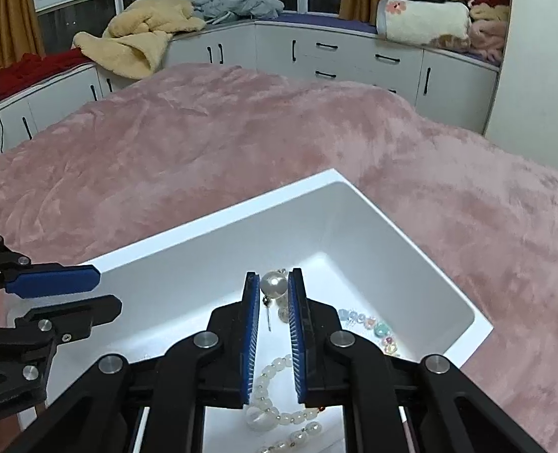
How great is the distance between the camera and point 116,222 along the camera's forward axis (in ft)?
1.20

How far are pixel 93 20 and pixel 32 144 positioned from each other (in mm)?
1411

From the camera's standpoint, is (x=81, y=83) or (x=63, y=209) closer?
(x=63, y=209)

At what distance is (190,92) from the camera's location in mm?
695

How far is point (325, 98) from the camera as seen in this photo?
0.51 metres

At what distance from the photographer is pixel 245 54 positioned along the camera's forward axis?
1696 mm

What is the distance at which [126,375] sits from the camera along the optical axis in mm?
63

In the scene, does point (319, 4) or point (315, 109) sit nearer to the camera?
point (315, 109)

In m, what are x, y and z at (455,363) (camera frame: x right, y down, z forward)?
(0.104, 0.083, 0.148)

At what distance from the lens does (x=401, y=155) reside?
469 mm

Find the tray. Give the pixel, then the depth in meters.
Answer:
(185,269), 0.223 meters

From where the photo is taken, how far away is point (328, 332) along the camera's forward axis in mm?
87

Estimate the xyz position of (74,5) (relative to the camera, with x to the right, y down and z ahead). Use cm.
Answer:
(-123.9, -129.6, 117.3)

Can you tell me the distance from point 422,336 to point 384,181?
9.54 inches

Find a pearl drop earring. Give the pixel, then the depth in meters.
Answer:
[273, 284], 0.122 meters

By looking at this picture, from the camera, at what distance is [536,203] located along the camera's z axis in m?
0.38

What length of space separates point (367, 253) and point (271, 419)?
15.9 centimetres

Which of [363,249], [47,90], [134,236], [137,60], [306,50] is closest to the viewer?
[363,249]

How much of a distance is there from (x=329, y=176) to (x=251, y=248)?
0.09 m
